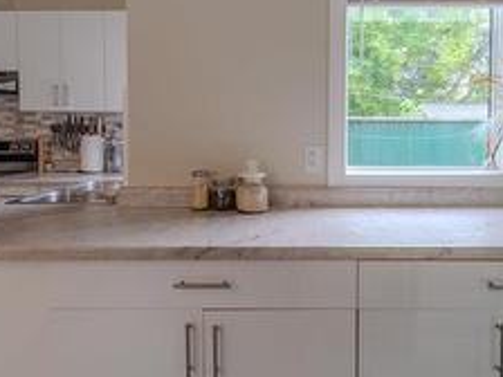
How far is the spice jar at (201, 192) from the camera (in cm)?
173.0
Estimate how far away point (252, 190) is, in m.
1.679
